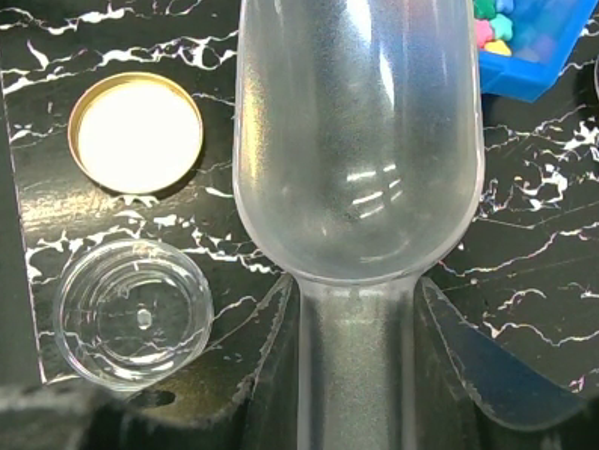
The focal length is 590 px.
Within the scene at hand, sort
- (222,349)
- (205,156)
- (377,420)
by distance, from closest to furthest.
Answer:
(222,349) → (377,420) → (205,156)

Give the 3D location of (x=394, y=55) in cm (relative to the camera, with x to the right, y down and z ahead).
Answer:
(2.3, -4.1, 14.0)

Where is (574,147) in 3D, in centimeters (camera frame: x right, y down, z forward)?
(22.5, -6.4, 46.1)

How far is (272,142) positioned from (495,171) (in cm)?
34.6

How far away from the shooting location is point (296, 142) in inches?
5.46

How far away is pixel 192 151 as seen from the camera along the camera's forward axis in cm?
41.6

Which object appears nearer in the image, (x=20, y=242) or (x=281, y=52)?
(x=281, y=52)

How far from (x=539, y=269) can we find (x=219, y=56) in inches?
11.31

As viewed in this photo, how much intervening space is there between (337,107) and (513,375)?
77 mm

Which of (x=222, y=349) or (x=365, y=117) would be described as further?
(x=365, y=117)

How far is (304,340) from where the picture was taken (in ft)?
0.423

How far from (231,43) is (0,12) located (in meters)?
0.157

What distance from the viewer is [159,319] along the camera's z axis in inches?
15.43

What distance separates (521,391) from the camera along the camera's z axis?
0.075m

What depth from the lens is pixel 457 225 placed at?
13.2cm

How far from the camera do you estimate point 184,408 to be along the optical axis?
0.073m

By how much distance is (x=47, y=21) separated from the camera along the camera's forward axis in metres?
0.429

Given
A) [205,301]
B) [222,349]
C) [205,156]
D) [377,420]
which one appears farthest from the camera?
[205,156]

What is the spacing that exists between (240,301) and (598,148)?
0.313 m

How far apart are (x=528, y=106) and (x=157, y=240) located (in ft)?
1.003

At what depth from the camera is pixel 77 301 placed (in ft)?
1.278

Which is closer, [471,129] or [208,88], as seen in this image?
[471,129]

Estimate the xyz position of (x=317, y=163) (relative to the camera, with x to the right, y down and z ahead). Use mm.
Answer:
(4, -14, 137)
